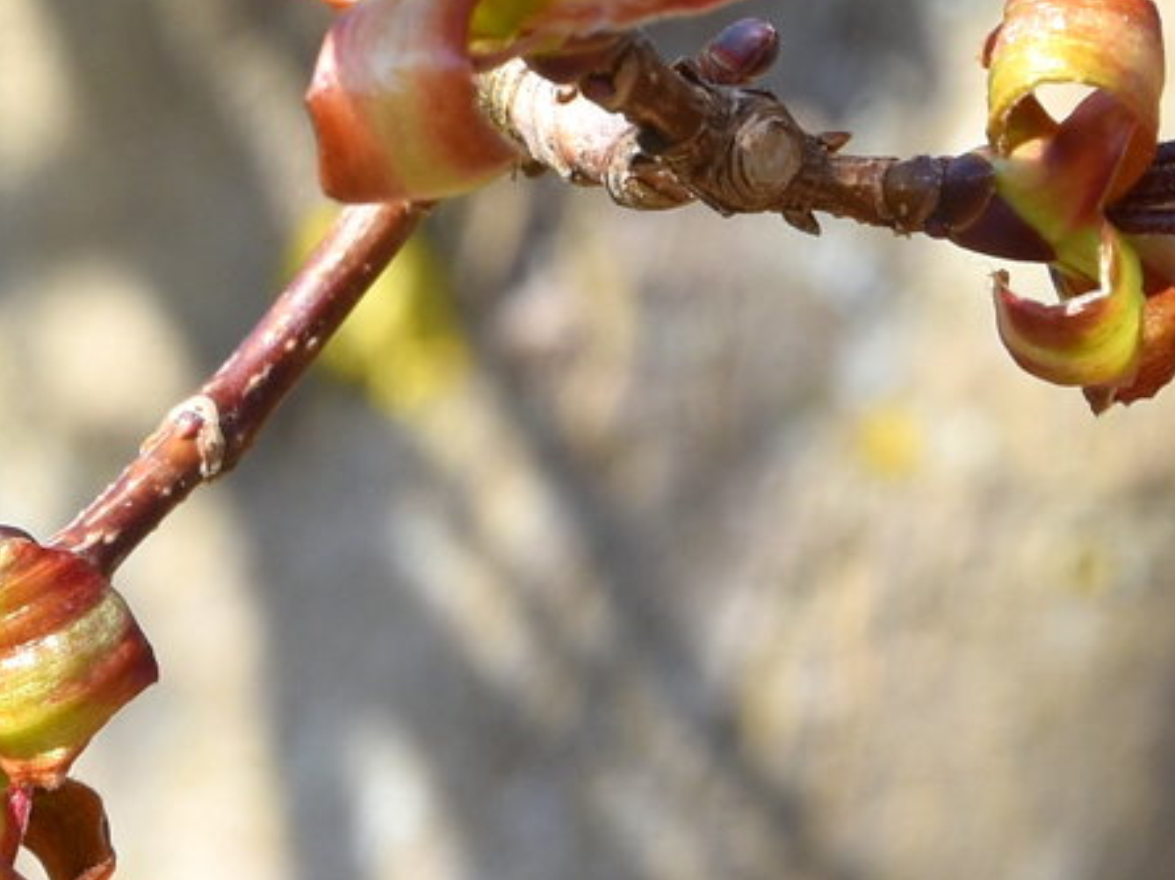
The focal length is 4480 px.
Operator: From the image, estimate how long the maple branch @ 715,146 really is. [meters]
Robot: 0.024 m
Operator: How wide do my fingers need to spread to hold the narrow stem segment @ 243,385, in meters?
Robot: 0.003 m
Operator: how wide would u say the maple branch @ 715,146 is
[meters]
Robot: 0.005 m
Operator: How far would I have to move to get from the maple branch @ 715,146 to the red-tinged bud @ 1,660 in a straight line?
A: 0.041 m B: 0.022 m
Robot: A: 0.041 m
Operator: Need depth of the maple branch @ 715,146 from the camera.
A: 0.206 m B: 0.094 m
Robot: A: 0.206 m
